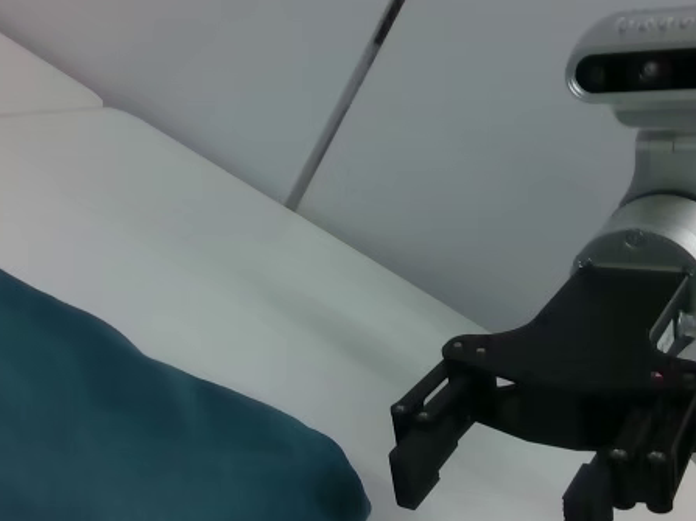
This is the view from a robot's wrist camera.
<question>How long would a straight line from the surface at (203, 112) to the surface at (432, 506) be, in metres? A rough figure will do. Format: JSON</question>
<answer>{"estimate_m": 0.46}</answer>
<question>Determine whether the surface at (35, 391) or the surface at (203, 112) is closer to the camera. Format: JSON</question>
<answer>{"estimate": "surface at (35, 391)"}</answer>
<question>Compare the depth of the surface at (460, 262) and the surface at (2, 288). Which is farther? Format: JSON</question>
<answer>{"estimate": "surface at (460, 262)"}</answer>
<question>Tell me the distance from the camera to the surface at (249, 422). Report lengths in metres. A rough figure will do. Format: JSON</question>
<answer>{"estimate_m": 0.46}</answer>
<question>Less than 0.22 m between the lens and the surface at (432, 506)? Format: JSON</question>
<answer>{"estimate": false}</answer>
